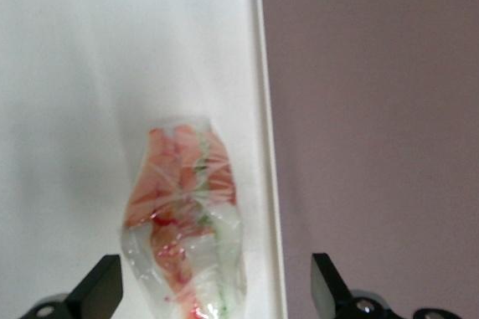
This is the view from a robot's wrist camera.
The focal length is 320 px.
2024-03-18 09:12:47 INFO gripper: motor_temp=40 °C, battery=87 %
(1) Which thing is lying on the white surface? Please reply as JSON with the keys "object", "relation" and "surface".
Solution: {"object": "packet with red, white and green colours", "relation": "on", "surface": "white surface"}
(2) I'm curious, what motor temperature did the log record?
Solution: 40 °C
(3) how much sideways and how much vertical for the gripper to target the spot at 184,229
Report lengths in inches. Digits only. Count left and up as positive.
Solution: (+0.8, +0.2)
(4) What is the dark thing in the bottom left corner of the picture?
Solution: It is a black gripper finger.
(5) If we only count the gripper's forward direction, how far is the spot at 184,229 from the fingertips in inches? Digits only.
Solution: 0.8
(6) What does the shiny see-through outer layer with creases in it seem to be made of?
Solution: It seems to be made of clear plastic.
(7) distance from fingertips to the cream-beige tray at 69,45 in inches? Digits only.
Solution: 6.9
